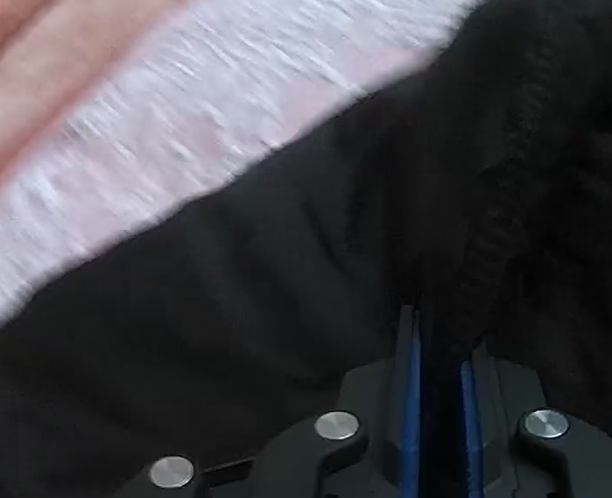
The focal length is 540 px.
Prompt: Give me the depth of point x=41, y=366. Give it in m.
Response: Approx. 0.249m

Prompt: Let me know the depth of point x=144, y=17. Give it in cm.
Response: Approx. 52.6cm

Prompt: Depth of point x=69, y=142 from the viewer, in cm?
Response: Approx. 44.0cm

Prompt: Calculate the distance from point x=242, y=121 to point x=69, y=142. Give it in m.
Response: Approx. 0.193m

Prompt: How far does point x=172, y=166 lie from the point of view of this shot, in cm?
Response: Approx. 35.7cm

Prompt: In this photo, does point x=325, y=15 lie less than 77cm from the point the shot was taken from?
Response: Yes

